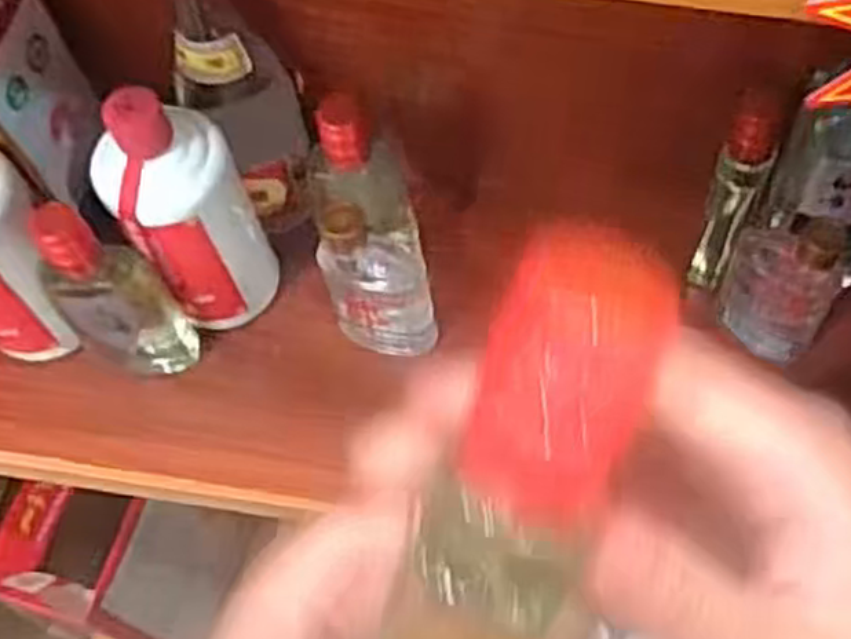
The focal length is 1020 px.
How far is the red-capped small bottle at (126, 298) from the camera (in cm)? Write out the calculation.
Edges: (36, 205), (176, 374)
Real size ≈ 12.9 cm
Size in pixels = √((176 − 36)² + (374 − 205)²) = 219 px
Distance = focal length × real size / size in pixels = 1020 × 12.9 / 219 = 60.1 cm
